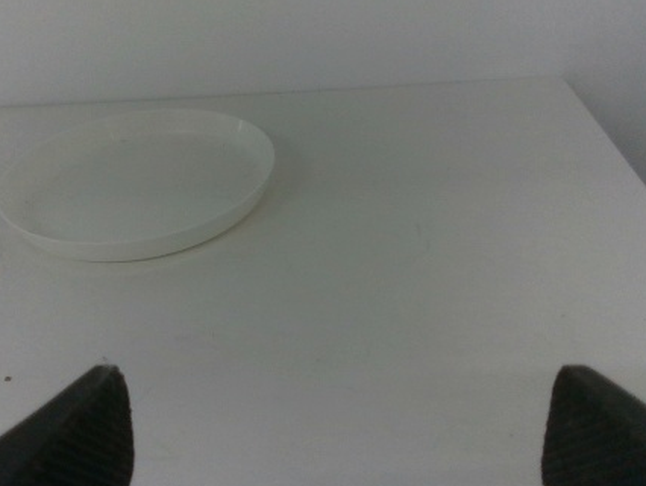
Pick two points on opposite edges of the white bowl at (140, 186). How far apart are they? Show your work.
Physical size ~ 18.4 cm
Opposite edges: (1, 216), (275, 155)
Size in pixels = sqrt((275 - 1)**2 + (216 - 155)**2) = 281 px
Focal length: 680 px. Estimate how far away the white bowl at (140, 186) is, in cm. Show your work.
Depth = focal length * physical size / size in pixels = 680 * 18.4 / 281 = 44.5 cm
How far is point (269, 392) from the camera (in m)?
0.321
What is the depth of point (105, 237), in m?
0.432
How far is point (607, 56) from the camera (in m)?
0.598
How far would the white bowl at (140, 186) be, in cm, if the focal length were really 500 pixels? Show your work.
Depth = focal length * physical size / size in pixels = 500 * 18.4 / 281 = 32.7 cm
